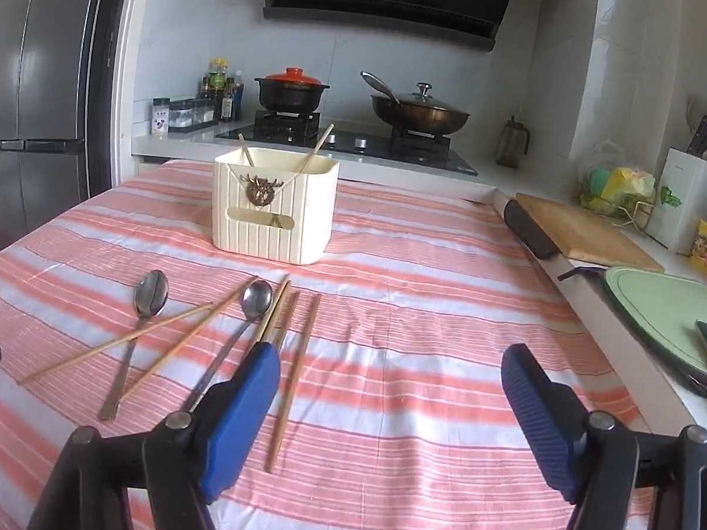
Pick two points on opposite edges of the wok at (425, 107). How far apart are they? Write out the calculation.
True size ≈ 30.2 cm
Endpoints: (372, 97), (469, 116)
Size in the image = sqrt((469 - 372)^2 + (116 - 97)^2) = 99 px
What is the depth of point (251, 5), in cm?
117.3
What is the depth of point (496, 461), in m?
0.241
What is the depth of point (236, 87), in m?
1.237
